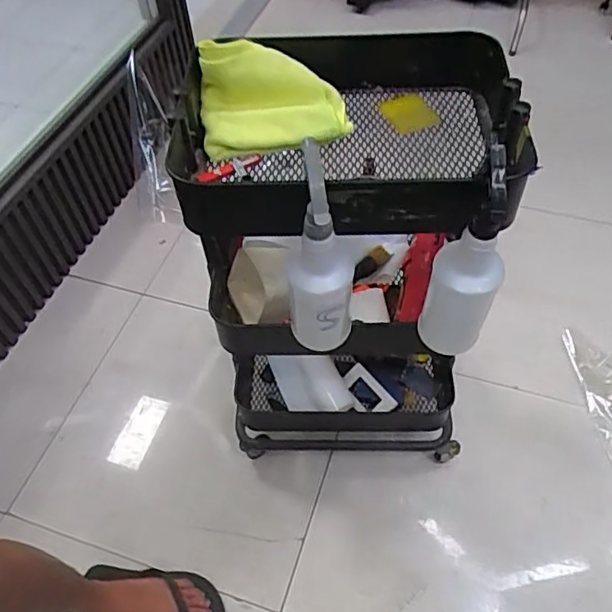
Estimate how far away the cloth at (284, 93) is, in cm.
79.8
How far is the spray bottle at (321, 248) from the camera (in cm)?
72.1
